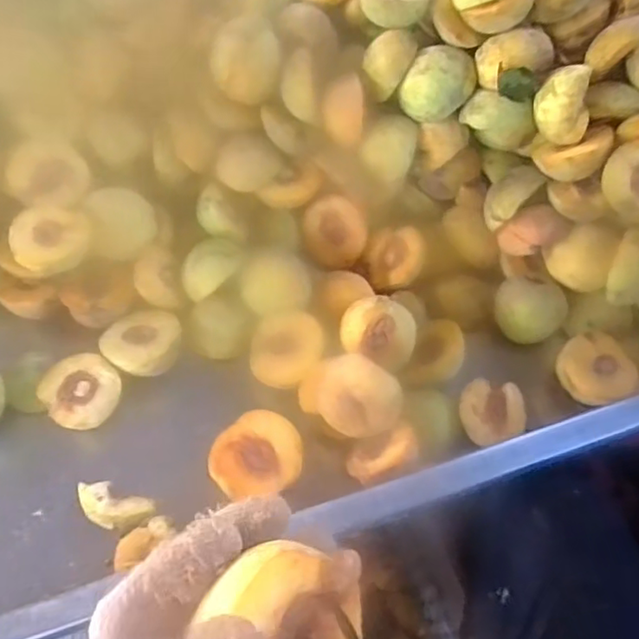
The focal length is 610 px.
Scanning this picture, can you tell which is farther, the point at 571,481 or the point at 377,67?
the point at 377,67

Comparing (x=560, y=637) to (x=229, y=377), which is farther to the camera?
(x=229, y=377)

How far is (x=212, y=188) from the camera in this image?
0.53 m

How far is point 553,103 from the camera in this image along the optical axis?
466 millimetres

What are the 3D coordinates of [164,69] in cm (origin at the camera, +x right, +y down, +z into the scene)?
(-13.3, -21.5, 52.2)

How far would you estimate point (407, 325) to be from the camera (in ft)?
1.55

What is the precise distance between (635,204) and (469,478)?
0.24m

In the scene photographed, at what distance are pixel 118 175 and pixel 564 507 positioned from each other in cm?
43.9

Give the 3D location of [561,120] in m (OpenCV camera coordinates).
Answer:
(0.186, -0.153, 0.466)

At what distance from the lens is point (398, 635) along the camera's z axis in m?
0.66

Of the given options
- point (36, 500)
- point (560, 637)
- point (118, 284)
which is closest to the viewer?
point (560, 637)

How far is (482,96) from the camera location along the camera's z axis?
0.49 metres

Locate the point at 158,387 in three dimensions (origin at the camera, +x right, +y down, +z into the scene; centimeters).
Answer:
(-13.8, 5.9, 52.2)

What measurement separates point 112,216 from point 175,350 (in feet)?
0.40

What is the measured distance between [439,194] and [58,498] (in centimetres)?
39.9

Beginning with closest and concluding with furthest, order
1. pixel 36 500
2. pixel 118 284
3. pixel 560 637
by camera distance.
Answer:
1. pixel 560 637
2. pixel 36 500
3. pixel 118 284

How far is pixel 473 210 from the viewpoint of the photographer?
53.3cm

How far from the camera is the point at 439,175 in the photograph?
0.53m

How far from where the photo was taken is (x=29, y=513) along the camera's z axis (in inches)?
17.78

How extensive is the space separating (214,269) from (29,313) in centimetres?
15.8

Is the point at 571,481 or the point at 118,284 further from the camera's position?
the point at 118,284

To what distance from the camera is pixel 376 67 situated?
499 millimetres

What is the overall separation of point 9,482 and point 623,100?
1.828 ft
